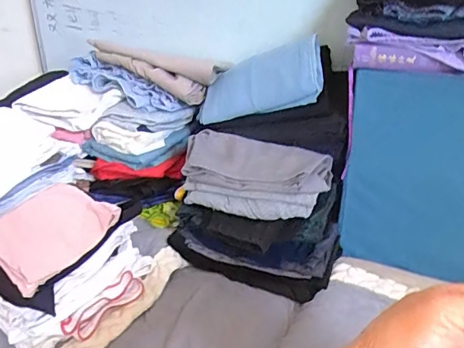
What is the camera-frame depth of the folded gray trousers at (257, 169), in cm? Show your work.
Opposite edges: (185, 158), (331, 187)
Actual size across the line of sight ≈ 24.8 cm
Apparent size = √((331 - 185)² + (187 - 158)²) = 149 px
Focal length ≈ 460 px
Depth = focal length × actual size / apparent size = 460 × 24.8 / 149 = 76.6 cm
